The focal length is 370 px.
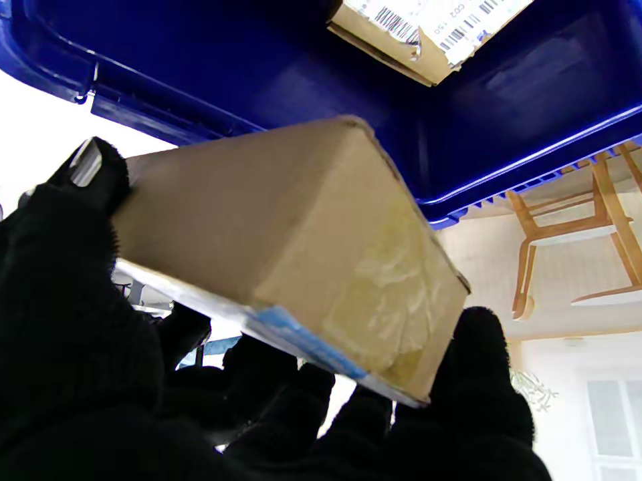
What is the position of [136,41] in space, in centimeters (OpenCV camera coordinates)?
(-9.4, -10.1, 18.8)

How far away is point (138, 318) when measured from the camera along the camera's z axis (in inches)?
2.61

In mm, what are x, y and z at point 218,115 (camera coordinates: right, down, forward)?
(-59, -71, 211)

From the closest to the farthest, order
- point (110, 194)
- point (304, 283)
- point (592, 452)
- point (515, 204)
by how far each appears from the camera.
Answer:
point (304, 283)
point (110, 194)
point (592, 452)
point (515, 204)

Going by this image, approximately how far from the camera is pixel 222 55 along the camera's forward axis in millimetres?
218

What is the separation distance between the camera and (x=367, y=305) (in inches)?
2.95

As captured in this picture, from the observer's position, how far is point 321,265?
6.6 cm

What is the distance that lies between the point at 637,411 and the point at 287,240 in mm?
601

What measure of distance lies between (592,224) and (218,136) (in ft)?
2.091

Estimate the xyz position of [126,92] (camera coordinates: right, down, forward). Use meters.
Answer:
(-0.100, -0.076, 0.191)

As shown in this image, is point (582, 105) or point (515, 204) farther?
point (515, 204)

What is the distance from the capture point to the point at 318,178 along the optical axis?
0.219ft

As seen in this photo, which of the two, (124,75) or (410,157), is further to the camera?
(410,157)

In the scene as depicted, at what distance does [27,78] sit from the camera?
0.167m

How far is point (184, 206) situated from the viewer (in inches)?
3.70

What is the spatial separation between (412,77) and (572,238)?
0.494 m

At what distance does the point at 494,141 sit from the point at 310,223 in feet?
0.772

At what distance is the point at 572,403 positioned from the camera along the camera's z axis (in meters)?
0.498

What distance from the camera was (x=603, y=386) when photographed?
1.590ft

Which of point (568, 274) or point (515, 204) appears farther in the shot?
point (515, 204)

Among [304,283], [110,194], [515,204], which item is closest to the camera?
[304,283]

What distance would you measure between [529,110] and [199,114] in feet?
0.679

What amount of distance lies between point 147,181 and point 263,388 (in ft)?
0.328
